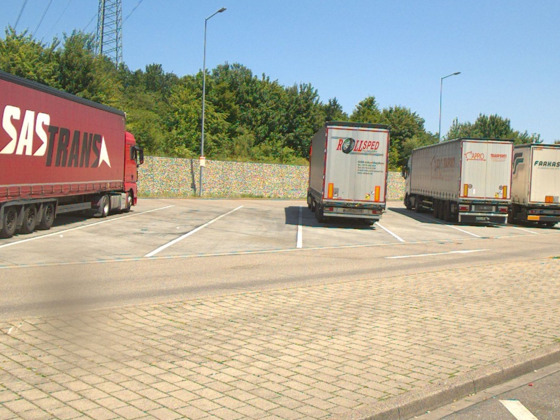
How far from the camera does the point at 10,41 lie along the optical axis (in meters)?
44.9

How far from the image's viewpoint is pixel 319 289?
952cm

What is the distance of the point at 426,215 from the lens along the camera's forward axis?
38.4m

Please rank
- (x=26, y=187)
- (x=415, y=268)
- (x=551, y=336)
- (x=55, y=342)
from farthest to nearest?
(x=26, y=187) → (x=415, y=268) → (x=551, y=336) → (x=55, y=342)

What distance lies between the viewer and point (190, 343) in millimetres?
6340

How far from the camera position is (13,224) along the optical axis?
18.2 m

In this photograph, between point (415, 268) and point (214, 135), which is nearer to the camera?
point (415, 268)

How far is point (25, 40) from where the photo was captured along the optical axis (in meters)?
45.7

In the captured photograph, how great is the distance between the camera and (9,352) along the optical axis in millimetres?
5820

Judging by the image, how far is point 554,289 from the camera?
1013 cm

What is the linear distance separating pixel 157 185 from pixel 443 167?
66.9 feet

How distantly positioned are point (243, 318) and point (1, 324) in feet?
7.99

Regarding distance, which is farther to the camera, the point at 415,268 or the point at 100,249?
the point at 100,249

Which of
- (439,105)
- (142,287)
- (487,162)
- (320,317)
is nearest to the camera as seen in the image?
(320,317)

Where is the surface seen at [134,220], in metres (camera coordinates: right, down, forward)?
(-5.49, 0.35, 25.81)

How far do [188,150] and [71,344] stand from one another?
44.7m

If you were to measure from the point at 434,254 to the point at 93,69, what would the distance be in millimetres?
35132

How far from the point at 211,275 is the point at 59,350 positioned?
6.32m

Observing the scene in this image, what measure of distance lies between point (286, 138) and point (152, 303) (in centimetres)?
5060

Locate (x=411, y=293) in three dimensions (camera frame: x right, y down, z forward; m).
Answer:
(1.86, 1.13, 9.53)

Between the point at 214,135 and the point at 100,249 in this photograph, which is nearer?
the point at 100,249

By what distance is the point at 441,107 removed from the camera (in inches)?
2686

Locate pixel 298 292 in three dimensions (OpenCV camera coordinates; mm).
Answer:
(251, 1071, 9261)
